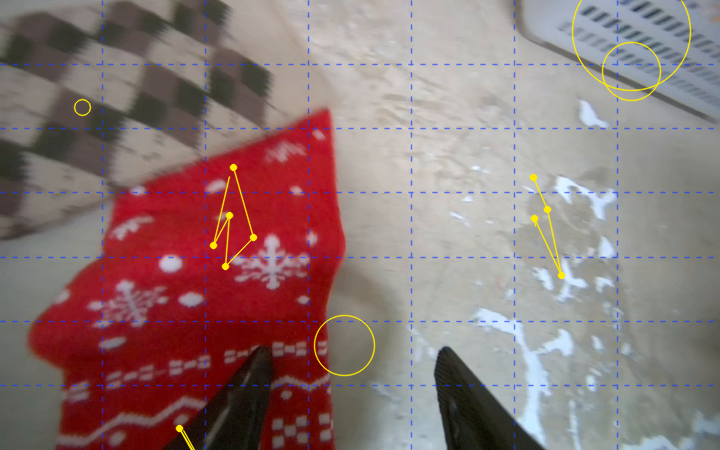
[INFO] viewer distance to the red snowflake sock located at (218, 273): 4 inches.
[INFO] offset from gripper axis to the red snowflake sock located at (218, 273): 2 inches left / 1 inch up.
